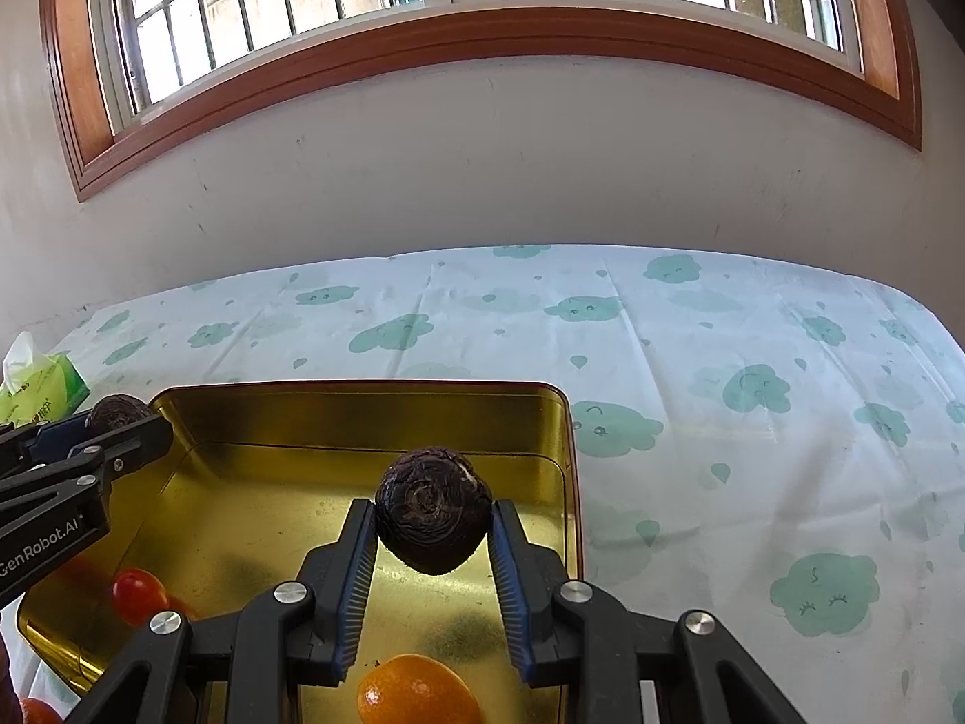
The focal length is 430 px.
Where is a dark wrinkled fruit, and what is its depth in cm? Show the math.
Location: (432, 500)
Opposite edges: (389, 466), (474, 551)
Span in the image = √((474 - 389)² + (551 - 466)²) = 120 px
Actual span ≈ 3.4 cm
Depth = focal length × actual span / span in the image = 430 × 3.4 / 120 = 12.2 cm
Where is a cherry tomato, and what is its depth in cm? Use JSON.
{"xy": [141, 597], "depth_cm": 14.8}
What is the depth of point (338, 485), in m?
0.218
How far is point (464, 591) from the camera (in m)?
0.164
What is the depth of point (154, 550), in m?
0.195
